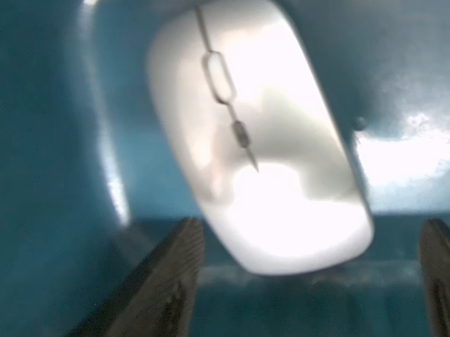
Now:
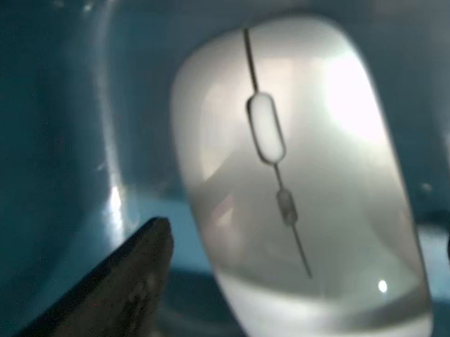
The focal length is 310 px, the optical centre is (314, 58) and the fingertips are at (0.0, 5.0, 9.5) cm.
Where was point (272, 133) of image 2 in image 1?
[224, 80]
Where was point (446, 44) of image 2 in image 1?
[360, 2]
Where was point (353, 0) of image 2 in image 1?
out of view
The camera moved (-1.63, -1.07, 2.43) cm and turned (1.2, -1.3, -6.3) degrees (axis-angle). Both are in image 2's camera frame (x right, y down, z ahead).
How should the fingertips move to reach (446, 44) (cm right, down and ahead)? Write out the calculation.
Match in image 1: (360, 2)
Lens distortion: small
Corrected for the turn = (360, 2) rotated by (-1.2, 1.3, 6.3) degrees = (373, 14)
Parallax in x = 373 - 446 = -73 px
Pixels from centre = 373 - 314 = 59 px
Depth = (focal length · move right - pixels from centre · move ahead) / parallax = (310 · (-1.63) - 59 · 2.43) / (-73) = (-505.3 - 143.37) / (-73) = -648.67 / (-73) = 8.9 cm
Right of the camera = (x - centre x) · depth / focal length = (446 - 314) · 8.9 / 310 = 3.8 cm
Down from the camera = (y - centre y) · depth / focal length = (44 - 58) · 8.9 / 310 = -0.4 cm
From the fingertips = (right, down, depth) - fingertips = (3.8, -0.4, 8.9) - (0.0, 5.0, 9.5) = (3.8, -5.4, -0.6) cm
Between the fingers? no
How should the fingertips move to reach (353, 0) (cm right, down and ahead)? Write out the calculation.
Match in image 1: out of view, so can't triangulate
Depth by eye ≈ 8.5 cm
Right of the camera = (x - centre x) · depth / focal length = (353 - 314) · 8.5 / 310 = 1.1 cm
Down from the camera = (y - centre y) · depth / focal length = (0 - 58) · 8.5 / 310 = -1.6 cm
From the fingertips = (right, down, depth) - fingertips = (1.1, -1.6, 8.5) - (0.0, 5.0, 9.5) = (1.1, -6.6, -1.0) cm
Between the fingers? no
